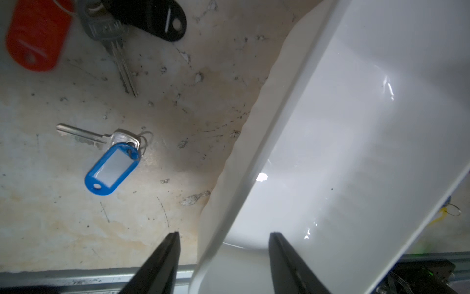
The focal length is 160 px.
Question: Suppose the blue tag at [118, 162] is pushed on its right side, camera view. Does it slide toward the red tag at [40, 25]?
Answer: yes

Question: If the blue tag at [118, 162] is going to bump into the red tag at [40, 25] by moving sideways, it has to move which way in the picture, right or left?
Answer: left

